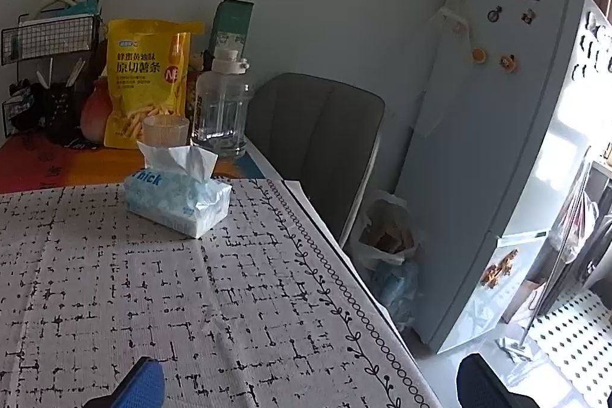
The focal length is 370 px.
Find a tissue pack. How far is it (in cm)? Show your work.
Location: (178, 196)
Endpoints: (164, 226), (198, 146)
Size in pixels = √((198 - 164)² + (226 - 146)²) = 87 px
Real size ≈ 12.1 cm
Distance from the camera = focal length · real size / size in pixels = 370 · 12.1 / 87 = 51.5 cm
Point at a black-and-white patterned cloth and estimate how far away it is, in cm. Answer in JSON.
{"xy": [82, 304], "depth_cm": 35.0}
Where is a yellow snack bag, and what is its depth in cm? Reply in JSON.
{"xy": [148, 88], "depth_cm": 66.1}
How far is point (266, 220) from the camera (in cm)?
57.6
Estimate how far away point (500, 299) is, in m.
1.41
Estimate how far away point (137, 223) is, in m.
0.49
